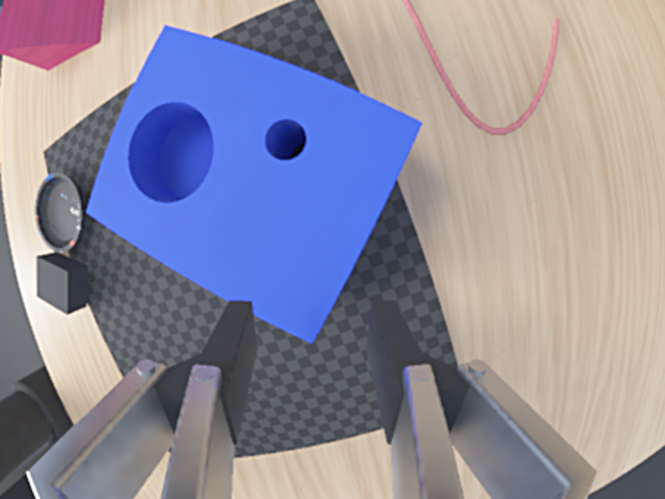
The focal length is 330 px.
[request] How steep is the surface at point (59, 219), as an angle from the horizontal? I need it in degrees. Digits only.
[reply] 0
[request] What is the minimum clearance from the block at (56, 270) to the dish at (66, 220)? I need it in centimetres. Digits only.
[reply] 0.5
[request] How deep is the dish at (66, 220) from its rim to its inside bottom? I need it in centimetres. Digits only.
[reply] 0.9
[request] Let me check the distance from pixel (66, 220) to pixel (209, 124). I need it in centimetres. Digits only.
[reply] 19.0
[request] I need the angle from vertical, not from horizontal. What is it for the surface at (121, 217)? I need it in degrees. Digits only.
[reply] 90
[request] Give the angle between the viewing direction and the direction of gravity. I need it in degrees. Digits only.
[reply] 10
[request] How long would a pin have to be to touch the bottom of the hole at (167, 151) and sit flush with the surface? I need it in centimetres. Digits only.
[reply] 3.2
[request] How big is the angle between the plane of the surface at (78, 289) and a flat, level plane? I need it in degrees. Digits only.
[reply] 90
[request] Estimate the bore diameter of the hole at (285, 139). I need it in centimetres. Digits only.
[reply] 1.9
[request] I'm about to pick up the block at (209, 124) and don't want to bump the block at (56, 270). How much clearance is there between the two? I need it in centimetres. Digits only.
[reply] 8.5
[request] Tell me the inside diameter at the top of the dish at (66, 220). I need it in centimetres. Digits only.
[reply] 6.0
